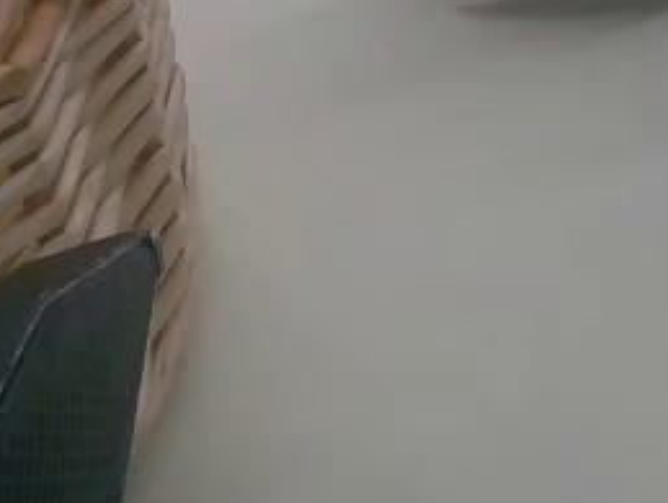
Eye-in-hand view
lens-to-spot at pixel (640, 132) distance: 26.3 cm
Distance (the spot at pixel (163, 153), the spot at pixel (558, 145)): 11.6 cm
depth at the spot at pixel (163, 153): 18.6 cm
distant one of the spot at pixel (45, 161), the spot at pixel (514, 19): the spot at pixel (514, 19)
the spot at pixel (225, 248) depth from viewpoint: 23.2 cm
the spot at pixel (68, 45) distance from lens: 14.4 cm
the spot at pixel (558, 145) depth estimate: 26.0 cm
